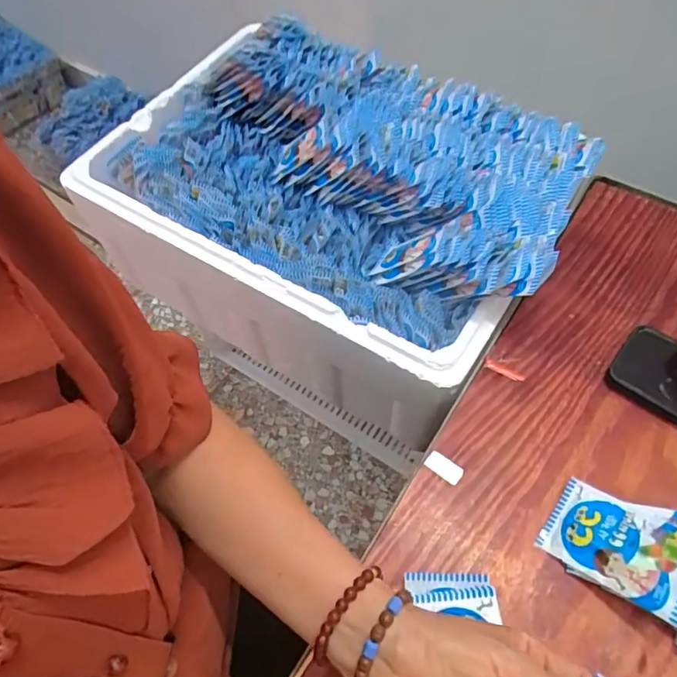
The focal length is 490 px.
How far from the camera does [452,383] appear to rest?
48.1 cm

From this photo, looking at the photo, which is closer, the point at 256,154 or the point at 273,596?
the point at 273,596

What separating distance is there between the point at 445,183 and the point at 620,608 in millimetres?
433

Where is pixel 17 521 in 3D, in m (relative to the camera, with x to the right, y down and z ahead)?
(-0.127, 0.073, 0.193)

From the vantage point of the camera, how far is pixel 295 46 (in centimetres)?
70.4

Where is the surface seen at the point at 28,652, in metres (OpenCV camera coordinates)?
(-0.139, 0.141, 0.216)

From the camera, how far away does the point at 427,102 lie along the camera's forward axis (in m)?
0.664

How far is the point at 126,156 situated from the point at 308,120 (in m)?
0.256

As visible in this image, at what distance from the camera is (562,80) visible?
0.609m

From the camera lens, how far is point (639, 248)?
57.2 centimetres

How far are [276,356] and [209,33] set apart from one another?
0.697 m

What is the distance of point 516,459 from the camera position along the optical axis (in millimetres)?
440

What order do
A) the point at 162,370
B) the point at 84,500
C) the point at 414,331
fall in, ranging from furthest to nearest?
the point at 414,331
the point at 162,370
the point at 84,500

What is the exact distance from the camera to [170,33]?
102.5 cm

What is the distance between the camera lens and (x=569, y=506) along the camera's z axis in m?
0.407

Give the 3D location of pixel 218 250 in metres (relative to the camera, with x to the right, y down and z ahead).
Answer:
(-0.138, -0.100, 0.570)

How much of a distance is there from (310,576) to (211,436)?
0.386 feet

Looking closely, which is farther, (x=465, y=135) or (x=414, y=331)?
(x=465, y=135)

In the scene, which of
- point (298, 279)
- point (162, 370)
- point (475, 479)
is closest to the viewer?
point (162, 370)

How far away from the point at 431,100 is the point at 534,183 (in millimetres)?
193

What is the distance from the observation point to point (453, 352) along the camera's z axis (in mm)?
489

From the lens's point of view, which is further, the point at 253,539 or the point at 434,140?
the point at 434,140

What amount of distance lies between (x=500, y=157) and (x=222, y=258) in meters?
0.341
